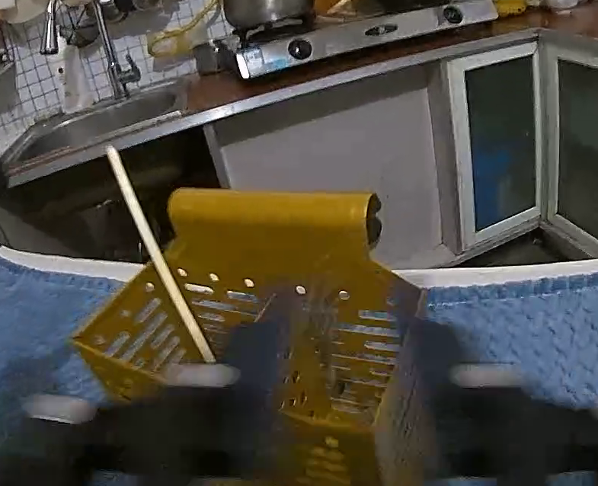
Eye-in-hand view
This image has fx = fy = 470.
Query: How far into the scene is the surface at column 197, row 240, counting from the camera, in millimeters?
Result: 234 mm
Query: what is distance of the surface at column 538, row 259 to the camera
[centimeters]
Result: 135.9 cm
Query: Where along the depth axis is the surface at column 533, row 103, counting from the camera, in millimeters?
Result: 1162 mm
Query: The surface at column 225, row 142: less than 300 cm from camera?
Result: Yes
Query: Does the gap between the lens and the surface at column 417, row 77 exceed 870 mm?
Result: Yes
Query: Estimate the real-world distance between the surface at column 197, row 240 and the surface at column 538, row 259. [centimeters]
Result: 138.7 cm
